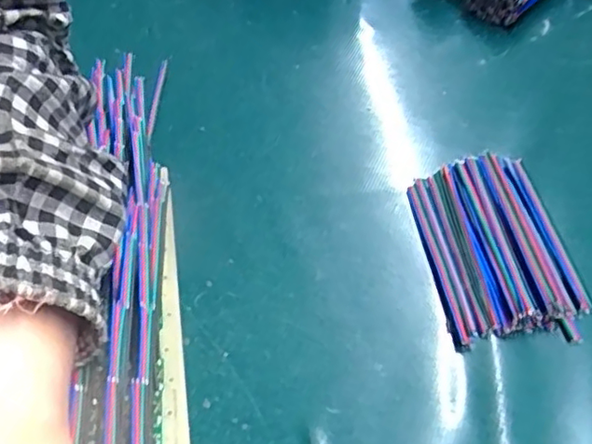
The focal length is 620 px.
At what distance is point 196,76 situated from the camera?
0.404 meters

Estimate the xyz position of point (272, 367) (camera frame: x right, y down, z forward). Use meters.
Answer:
(-0.010, 0.064, 0.271)

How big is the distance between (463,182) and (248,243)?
117 mm

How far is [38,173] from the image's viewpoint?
22.7 cm

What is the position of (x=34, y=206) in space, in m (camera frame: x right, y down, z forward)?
(-0.098, -0.006, 0.231)

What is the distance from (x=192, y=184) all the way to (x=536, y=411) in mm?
207

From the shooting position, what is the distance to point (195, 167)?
0.353 m

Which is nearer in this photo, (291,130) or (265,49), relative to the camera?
(291,130)

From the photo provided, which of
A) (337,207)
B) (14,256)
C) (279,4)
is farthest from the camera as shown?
(279,4)

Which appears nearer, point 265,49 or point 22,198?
point 22,198

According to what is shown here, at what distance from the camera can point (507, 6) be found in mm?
414

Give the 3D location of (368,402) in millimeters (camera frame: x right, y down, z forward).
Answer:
(31, 76, 261)

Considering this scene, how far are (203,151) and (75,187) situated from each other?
12.6 cm

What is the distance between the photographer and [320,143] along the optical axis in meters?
0.360

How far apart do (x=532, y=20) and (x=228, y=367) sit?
0.326 m

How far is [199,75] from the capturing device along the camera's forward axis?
40.4cm

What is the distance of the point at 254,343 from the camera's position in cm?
27.8

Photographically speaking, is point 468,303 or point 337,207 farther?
point 337,207

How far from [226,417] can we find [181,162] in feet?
0.509

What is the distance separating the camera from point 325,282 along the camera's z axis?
0.299m

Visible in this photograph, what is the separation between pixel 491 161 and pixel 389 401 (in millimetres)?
138

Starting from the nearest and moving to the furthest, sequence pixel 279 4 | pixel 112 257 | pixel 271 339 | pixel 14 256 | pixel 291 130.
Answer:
pixel 14 256 → pixel 112 257 → pixel 271 339 → pixel 291 130 → pixel 279 4

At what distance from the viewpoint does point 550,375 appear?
267 mm
